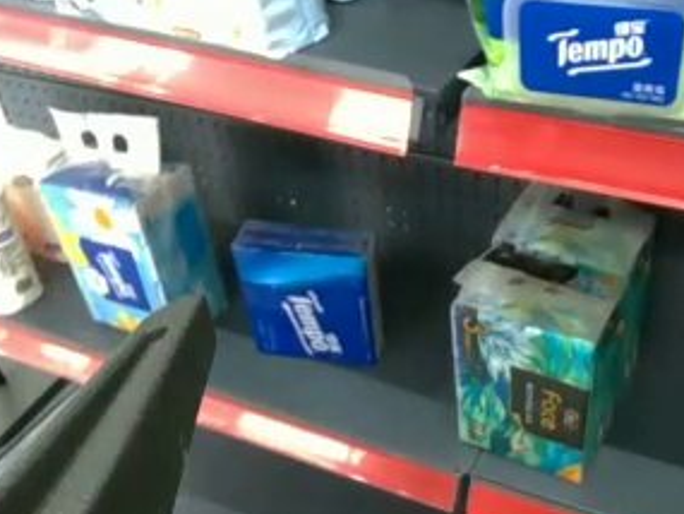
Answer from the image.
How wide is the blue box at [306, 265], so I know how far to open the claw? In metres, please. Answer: 0.141 metres wide.
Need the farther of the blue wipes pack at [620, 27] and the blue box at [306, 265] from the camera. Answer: My answer is the blue box.
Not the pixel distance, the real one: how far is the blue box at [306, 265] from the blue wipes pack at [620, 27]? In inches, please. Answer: Around 17.5 inches.
